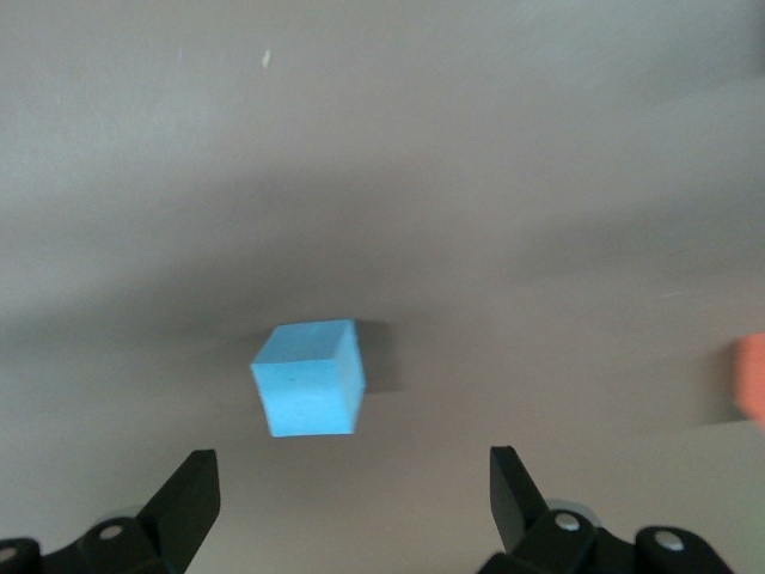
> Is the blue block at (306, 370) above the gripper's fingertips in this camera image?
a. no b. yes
b.
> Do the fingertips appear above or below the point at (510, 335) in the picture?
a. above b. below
b.
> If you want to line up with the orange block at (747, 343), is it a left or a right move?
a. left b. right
b.
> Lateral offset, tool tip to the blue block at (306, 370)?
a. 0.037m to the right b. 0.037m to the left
b.
